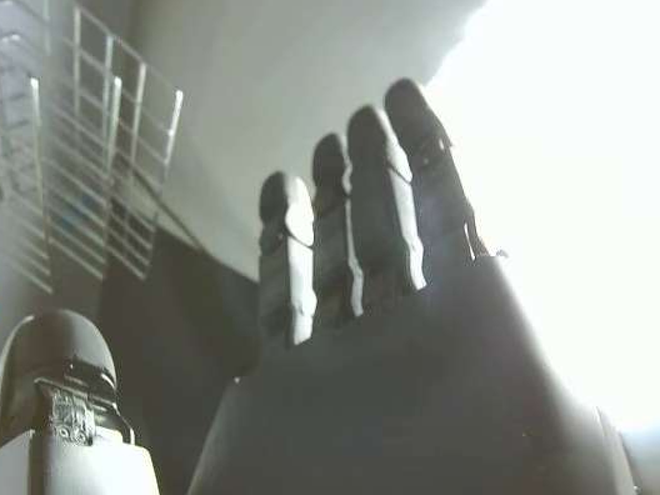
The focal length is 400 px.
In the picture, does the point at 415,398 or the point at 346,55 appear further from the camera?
the point at 346,55

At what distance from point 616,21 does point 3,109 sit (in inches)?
17.94

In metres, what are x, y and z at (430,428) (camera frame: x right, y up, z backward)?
(0.015, -0.028, -0.063)

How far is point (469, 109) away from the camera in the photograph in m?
0.338

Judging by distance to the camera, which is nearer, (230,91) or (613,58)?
(613,58)

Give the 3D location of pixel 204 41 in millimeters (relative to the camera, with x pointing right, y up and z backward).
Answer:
(-116, 191, -375)

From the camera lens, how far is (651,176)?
1.072ft

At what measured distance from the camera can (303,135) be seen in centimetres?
39.6

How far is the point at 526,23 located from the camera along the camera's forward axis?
0.294 metres

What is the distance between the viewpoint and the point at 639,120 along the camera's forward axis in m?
0.306

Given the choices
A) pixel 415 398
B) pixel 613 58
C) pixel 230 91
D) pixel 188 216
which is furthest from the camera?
pixel 188 216

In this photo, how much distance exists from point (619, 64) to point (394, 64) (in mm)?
163

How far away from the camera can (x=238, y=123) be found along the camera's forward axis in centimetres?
41.1

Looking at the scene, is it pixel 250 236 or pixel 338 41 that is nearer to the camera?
pixel 338 41

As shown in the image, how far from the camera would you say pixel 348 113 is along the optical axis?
370mm

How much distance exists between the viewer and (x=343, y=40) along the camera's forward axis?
0.338 metres

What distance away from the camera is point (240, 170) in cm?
44.3

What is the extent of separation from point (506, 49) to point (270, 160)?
0.771 feet

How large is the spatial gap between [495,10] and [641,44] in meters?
0.102

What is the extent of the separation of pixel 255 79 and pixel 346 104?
91mm

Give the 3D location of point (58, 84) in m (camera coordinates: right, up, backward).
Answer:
(-0.230, 0.138, -0.338)

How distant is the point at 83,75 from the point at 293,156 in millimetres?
200

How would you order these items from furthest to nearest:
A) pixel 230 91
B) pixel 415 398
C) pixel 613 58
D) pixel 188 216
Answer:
pixel 188 216, pixel 230 91, pixel 613 58, pixel 415 398
